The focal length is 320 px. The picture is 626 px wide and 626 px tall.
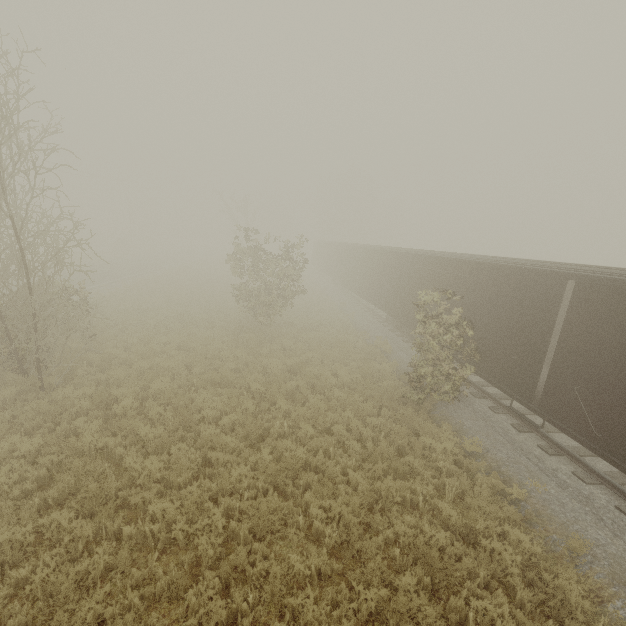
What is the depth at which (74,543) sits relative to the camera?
16.8 feet

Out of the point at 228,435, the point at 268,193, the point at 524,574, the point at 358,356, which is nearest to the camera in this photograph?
the point at 524,574

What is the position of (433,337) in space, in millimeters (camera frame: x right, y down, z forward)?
(3917, 800, 10405)

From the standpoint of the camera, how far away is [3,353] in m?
9.67

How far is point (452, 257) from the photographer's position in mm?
12915

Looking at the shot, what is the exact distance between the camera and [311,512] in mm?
6434

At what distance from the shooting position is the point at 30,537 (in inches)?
199

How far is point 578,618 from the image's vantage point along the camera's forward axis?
4.97m

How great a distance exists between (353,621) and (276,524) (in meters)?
1.92

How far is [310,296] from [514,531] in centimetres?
2504

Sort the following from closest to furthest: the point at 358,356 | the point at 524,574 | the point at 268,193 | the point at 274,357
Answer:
1. the point at 524,574
2. the point at 274,357
3. the point at 358,356
4. the point at 268,193

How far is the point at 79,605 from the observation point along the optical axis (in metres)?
4.21

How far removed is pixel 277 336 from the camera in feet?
56.5

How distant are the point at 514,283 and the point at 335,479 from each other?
24.7 ft

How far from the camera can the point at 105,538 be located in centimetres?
566

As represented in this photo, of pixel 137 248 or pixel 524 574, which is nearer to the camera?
pixel 524 574

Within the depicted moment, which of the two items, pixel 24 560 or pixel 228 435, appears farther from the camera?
pixel 228 435

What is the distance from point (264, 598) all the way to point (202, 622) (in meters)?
0.93

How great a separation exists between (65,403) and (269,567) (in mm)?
7393

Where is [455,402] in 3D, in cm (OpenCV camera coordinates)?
(506, 318, 1136)
